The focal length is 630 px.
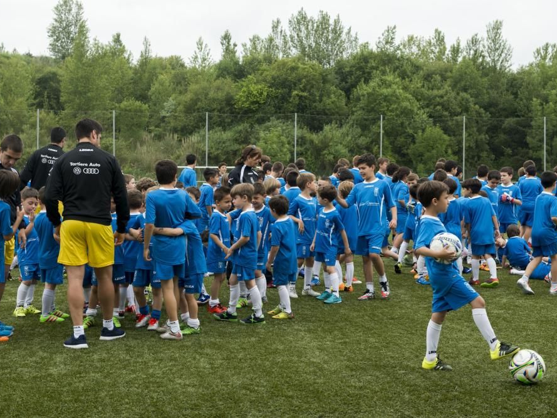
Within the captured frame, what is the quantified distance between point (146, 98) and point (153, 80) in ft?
8.41

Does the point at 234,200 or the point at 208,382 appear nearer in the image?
the point at 208,382

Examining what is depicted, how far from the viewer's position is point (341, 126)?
29444 mm

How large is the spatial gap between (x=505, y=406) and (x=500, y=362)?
1.17m

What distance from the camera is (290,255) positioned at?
726 cm

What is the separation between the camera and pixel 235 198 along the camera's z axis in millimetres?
6833

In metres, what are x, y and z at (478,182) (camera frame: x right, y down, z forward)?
(2.89, -0.38, 9.13)

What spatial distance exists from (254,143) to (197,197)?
2017cm

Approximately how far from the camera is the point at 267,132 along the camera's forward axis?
28.5 meters

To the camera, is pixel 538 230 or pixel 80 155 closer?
pixel 80 155

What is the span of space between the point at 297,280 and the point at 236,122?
18728 millimetres

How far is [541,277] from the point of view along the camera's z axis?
9.80 metres

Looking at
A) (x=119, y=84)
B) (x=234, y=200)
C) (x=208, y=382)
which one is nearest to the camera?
(x=208, y=382)

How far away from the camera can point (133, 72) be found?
1941 inches

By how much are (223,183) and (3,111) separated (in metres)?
21.8

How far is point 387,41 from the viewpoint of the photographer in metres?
51.6

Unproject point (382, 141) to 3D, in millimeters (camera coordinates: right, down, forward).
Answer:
(4704, -3033, 28661)

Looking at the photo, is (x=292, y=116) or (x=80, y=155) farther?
(x=292, y=116)

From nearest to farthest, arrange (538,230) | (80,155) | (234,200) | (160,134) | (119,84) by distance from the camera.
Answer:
(80,155), (234,200), (538,230), (160,134), (119,84)

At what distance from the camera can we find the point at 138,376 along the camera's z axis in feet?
16.5

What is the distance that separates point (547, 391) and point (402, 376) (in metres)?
1.08

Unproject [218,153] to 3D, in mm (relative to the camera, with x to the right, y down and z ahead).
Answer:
(-2459, -2278, 26123)

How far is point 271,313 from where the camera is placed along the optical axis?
24.3 feet
